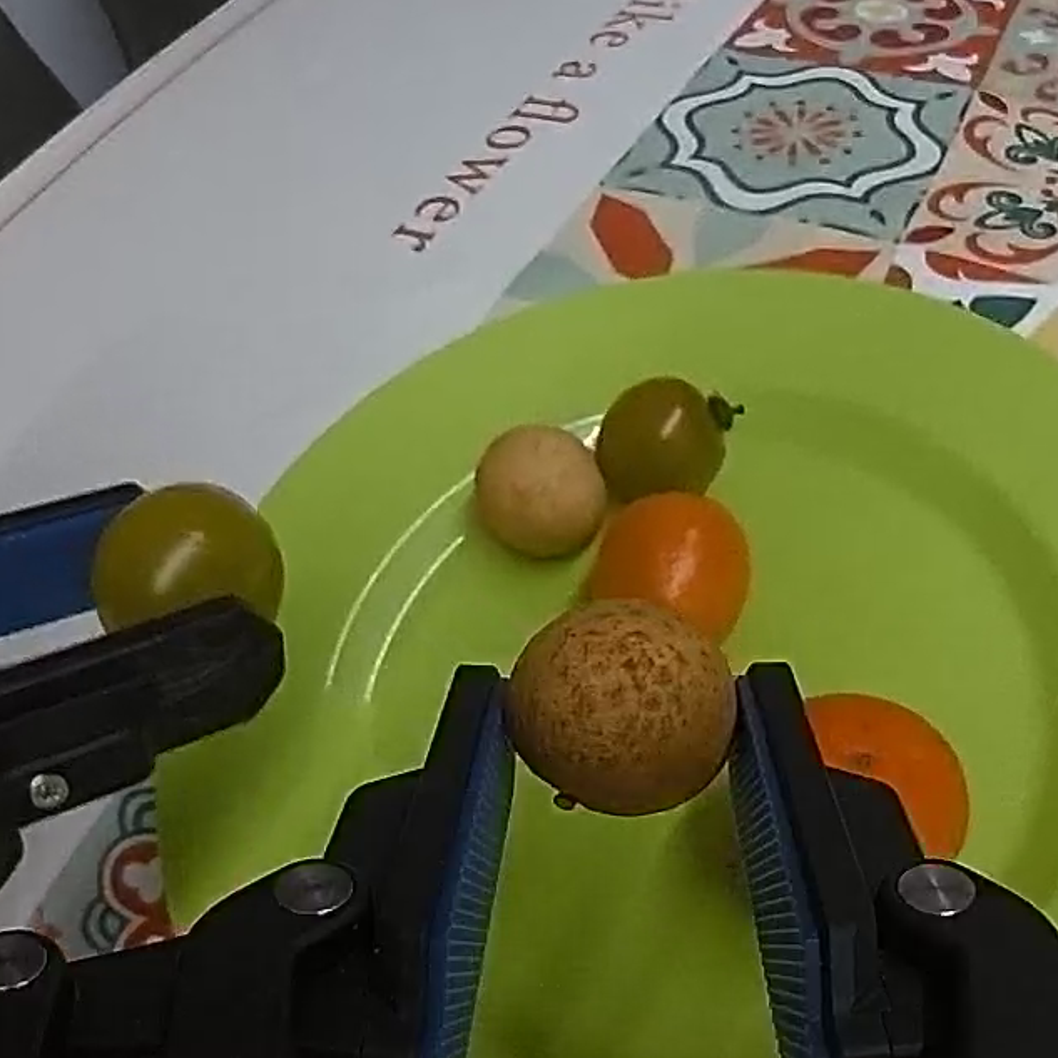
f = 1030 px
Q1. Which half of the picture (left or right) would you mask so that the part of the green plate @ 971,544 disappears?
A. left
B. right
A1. B.

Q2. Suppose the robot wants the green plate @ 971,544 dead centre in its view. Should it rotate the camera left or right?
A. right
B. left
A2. A.

